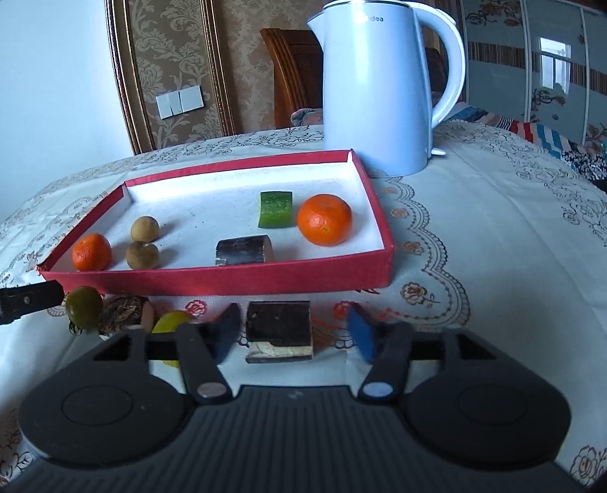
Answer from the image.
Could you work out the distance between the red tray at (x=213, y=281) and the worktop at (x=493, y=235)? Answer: 23.7 cm.
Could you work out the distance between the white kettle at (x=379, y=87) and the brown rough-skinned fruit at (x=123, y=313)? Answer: 33.5 cm.
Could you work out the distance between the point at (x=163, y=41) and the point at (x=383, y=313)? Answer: 107.8 cm.
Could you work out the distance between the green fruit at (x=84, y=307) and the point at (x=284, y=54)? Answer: 120.1 cm.
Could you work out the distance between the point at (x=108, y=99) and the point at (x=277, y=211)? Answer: 92.8 cm.
